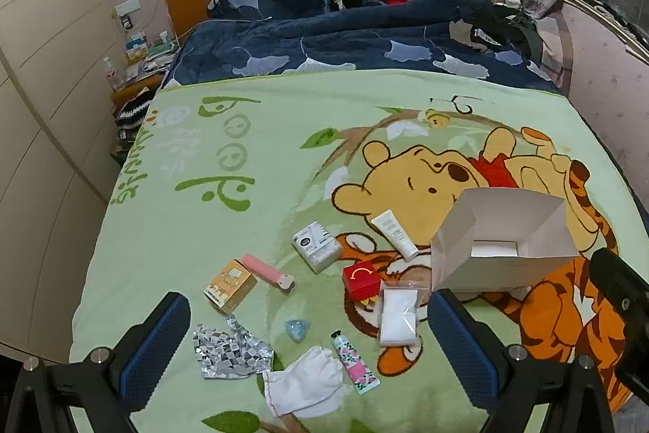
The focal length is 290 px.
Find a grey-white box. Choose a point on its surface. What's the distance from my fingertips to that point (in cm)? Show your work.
Where the fingertips would meet: pixel (309, 283), depth ≈ 13.1 cm
Grey-white box: pixel (316, 246), depth ≈ 49.0 cm
Forward = object depth − fingertip depth = 49.0 − 13.1 = 35.9 cm
Right of the fingertips ≈ 1.2 cm
Down from the fingertips ≈ 2.9 cm
Straight-line distance = √(forward² + right² + down²) = √(35.9² + 1.2² + 2.9²) = 36.0 cm
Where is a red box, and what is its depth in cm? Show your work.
Pixel: (362, 281)
Opposite edges: (358, 261), (367, 301)
Span in the image = √((367 − 358)² + (301 − 261)²) = 41 px
True span ≈ 6.7 cm
Distance = focal length × true span ÷ span in the image = 290 × 6.7 ÷ 41 = 47.4 cm
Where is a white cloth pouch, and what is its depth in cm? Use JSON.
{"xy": [304, 380], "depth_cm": 37.0}
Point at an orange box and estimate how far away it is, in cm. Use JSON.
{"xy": [230, 286], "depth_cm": 44.1}
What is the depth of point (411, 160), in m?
0.611
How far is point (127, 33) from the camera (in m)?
1.271
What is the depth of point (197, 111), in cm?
79.7
